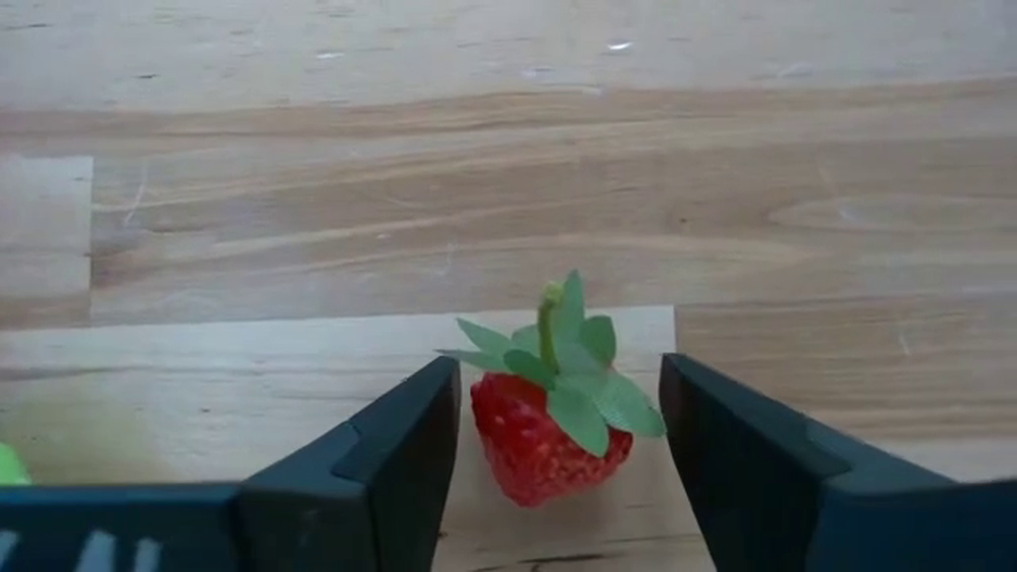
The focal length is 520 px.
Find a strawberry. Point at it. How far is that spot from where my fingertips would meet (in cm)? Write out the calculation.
Where the fingertips would meet: pixel (568, 378), depth ~ 10.9 cm
Strawberry: pixel (541, 437), depth ~ 9.5 cm
Forward = object depth - fingertip depth = 9.5 - 10.9 = -1.4 cm
Right of the fingertips ~ -0.6 cm
Down from the fingertips ~ 0.9 cm
Straight-line distance = sqrt(forward**2 + right**2 + down**2) = sqrt((-1.4)**2 + (-0.6)**2 + 0.9**2) = 1.8 cm
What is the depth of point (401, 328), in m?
0.12
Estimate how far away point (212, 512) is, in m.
0.04
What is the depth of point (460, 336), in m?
0.12
